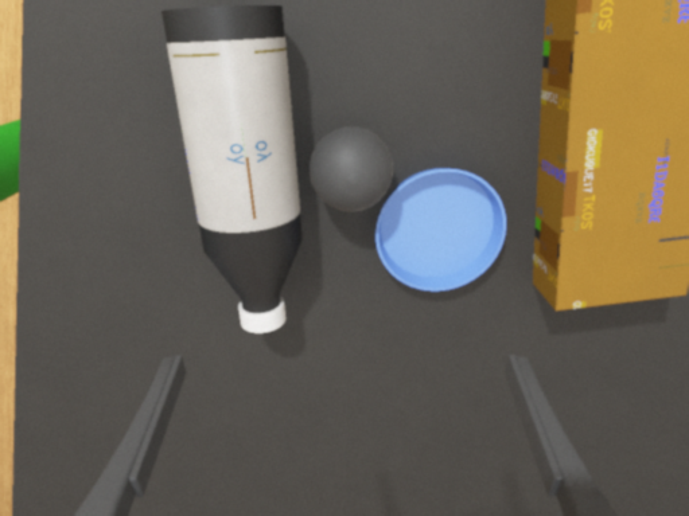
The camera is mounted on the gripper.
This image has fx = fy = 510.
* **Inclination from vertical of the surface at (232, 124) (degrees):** 86 deg
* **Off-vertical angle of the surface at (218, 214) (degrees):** 66 deg
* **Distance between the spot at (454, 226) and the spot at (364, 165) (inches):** 3.8 inches
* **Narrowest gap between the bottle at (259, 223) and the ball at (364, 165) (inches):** 0.3 inches
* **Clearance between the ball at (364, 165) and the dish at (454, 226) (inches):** 0.4 inches
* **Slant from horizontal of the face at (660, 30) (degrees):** 0 deg
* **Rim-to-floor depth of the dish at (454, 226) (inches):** 0.5 inches
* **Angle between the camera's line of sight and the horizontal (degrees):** 65 deg
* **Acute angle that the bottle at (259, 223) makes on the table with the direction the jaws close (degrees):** 88 deg
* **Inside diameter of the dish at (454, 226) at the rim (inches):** 3.3 inches
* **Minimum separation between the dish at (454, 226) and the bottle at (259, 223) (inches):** 2.0 inches
